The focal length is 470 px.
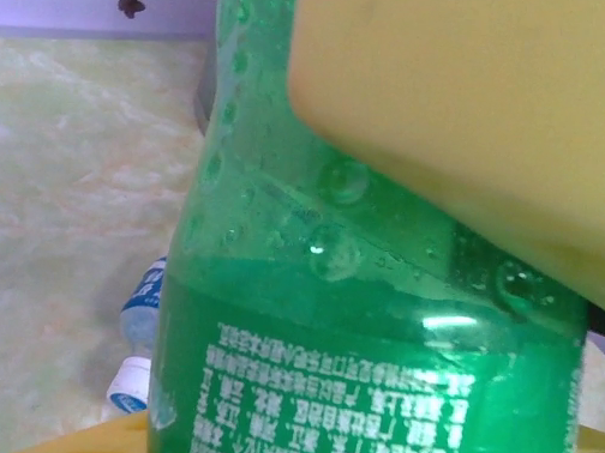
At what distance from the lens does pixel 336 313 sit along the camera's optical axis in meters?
0.050

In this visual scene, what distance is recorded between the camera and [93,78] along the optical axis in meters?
0.463

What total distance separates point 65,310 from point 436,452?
0.305 meters

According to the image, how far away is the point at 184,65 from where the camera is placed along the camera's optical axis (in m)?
0.547

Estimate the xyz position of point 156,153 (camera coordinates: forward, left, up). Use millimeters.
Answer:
(433, 129, 64)

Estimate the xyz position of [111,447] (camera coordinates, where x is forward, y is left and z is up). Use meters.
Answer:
(0.069, 0.028, -0.032)

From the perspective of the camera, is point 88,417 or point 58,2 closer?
point 88,417

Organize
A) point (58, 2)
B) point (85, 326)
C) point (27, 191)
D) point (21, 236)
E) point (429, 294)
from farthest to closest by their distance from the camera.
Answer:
point (58, 2), point (27, 191), point (21, 236), point (85, 326), point (429, 294)

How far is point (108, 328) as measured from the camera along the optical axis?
12.12 inches

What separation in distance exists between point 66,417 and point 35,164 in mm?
198

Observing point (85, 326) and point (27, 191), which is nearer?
point (85, 326)

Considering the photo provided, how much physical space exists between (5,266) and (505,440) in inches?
13.07

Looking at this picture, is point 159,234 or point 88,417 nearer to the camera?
point 88,417

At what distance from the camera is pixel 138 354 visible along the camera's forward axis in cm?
28.3

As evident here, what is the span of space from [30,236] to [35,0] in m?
0.284

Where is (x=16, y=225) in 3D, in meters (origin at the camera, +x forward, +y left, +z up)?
(0.328, 0.192, 0.000)

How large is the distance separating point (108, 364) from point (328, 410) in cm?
28.0

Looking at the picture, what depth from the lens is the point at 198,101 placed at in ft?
1.617

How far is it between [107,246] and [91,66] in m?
0.218

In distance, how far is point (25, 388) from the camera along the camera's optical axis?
0.265 m

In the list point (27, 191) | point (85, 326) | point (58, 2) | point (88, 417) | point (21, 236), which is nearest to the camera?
point (88, 417)

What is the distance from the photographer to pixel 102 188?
1.251 ft

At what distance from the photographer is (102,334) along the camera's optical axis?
303mm
